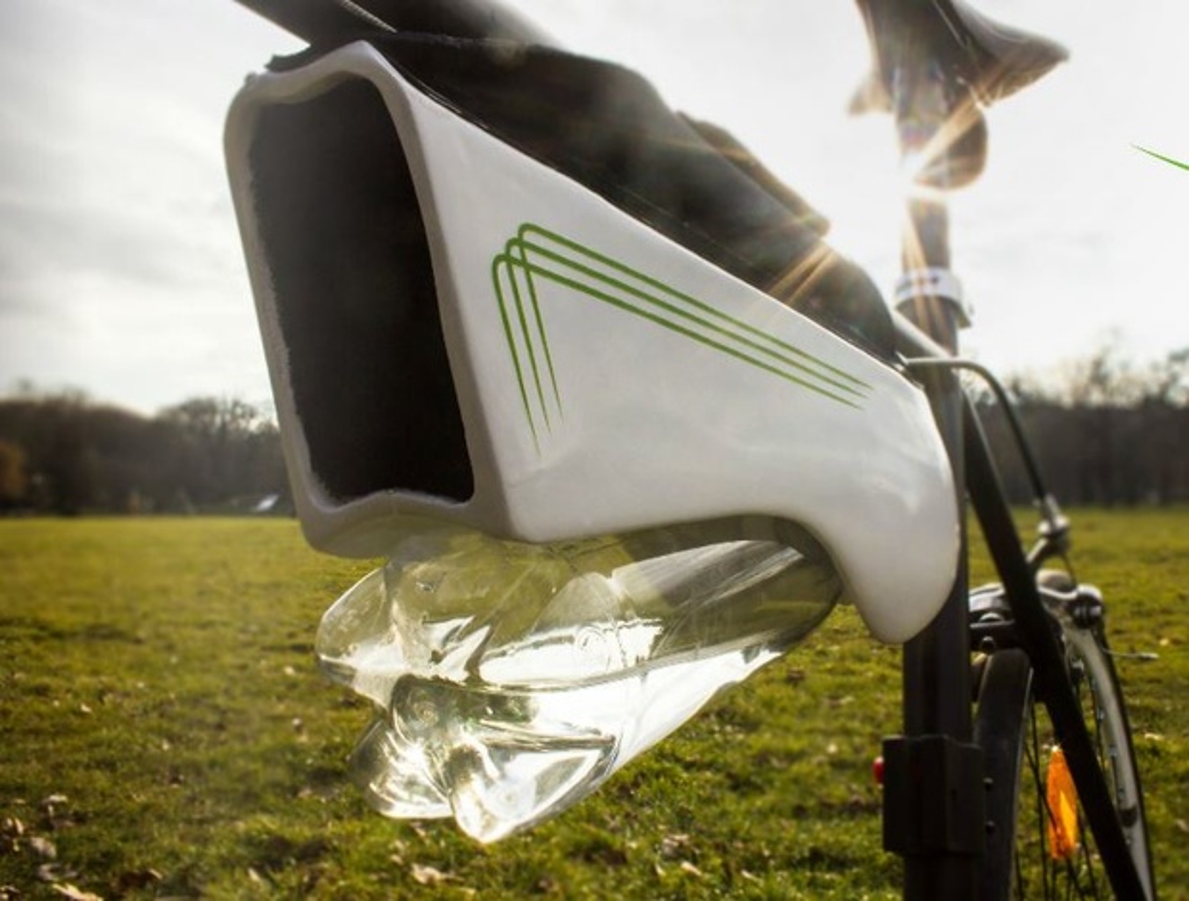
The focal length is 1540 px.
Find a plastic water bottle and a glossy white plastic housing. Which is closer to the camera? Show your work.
Plastic water bottle: at (555, 656), depth ≈ 67.7 cm
Glossy white plastic housing: at (618, 376), depth ≈ 61.0 cm
Compare the depths: 61.0 < 67.7
Answer: glossy white plastic housing
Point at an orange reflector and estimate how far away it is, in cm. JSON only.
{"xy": [1061, 808], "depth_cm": 104.2}
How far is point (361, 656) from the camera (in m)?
0.725
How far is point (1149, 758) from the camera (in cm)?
113.2
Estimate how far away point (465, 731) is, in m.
0.709
